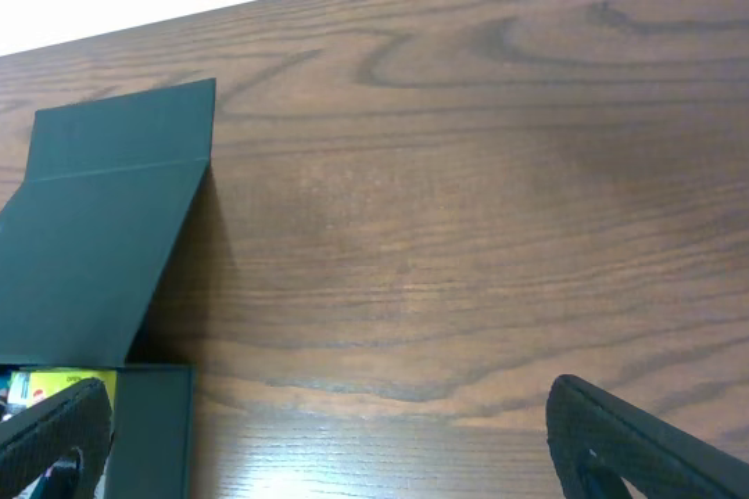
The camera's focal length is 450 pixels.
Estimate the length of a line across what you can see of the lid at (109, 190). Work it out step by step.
Actual span: about 25.8 cm
Edge pixels: (2, 364), (173, 88)
Span in pixels = sqrt((173 - 2)^2 + (364 - 88)^2) = 325 px
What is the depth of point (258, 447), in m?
0.311
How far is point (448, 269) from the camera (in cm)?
30.2
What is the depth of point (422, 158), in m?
0.325
